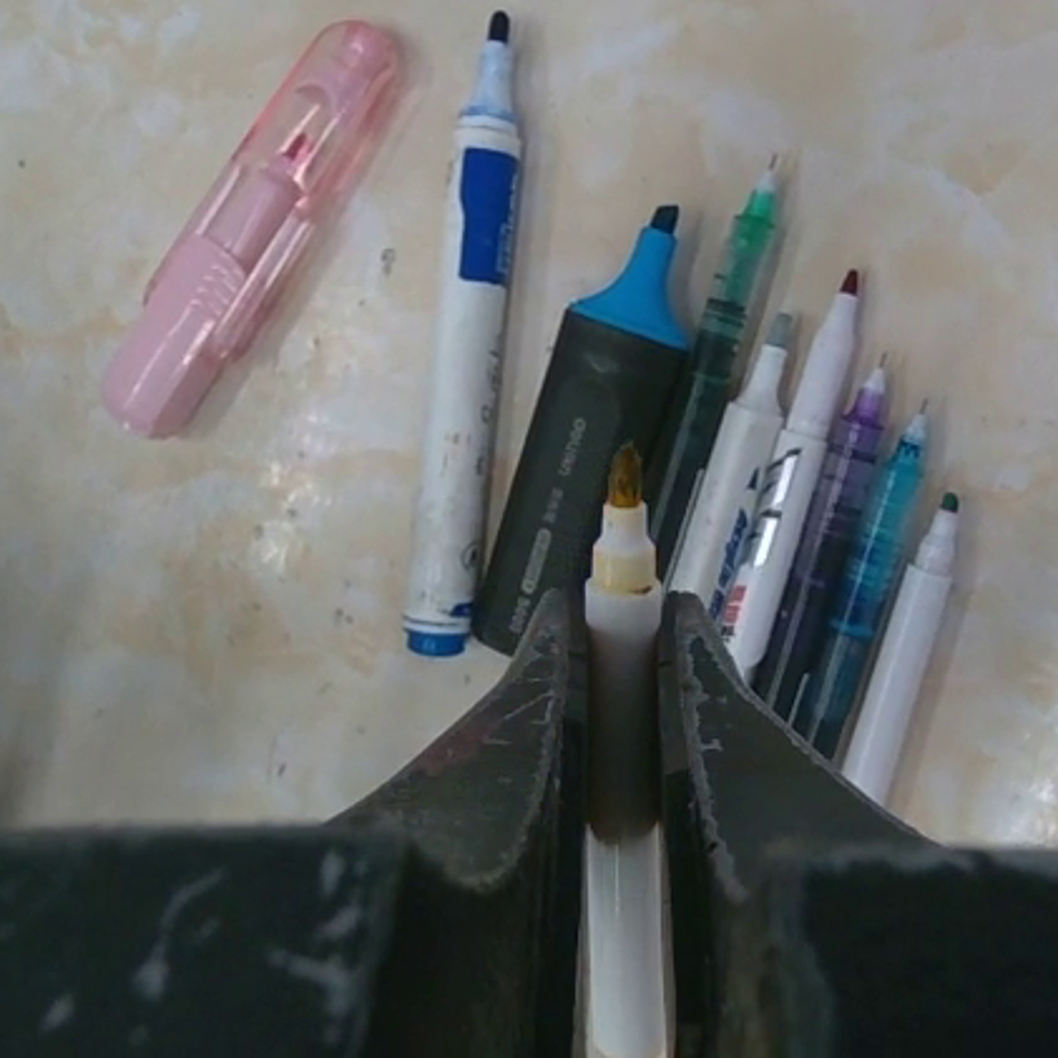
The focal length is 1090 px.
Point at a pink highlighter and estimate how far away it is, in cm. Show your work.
Position in the image: (290, 177)
Edge pixels: (126, 425), (382, 31)
Apparent size = sqrt((382 - 126)^2 + (425 - 31)^2) = 470 px
Real size ≈ 10.8 cm
Depth = focal length * real size / apparent size = 1090 * 10.8 / 470 = 25.0 cm
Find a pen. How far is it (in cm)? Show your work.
Position in the image: (488, 139)
Edge pixels: (435, 655), (501, 13)
Apparent size = sqrt((501 - 435)^2 + (655 - 13)^2) = 645 px
Real size ≈ 13.8 cm
Depth = focal length * real size / apparent size = 1090 * 13.8 / 645 = 23.3 cm
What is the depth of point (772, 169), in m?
0.225
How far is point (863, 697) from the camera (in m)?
0.220
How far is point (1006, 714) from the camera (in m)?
0.215
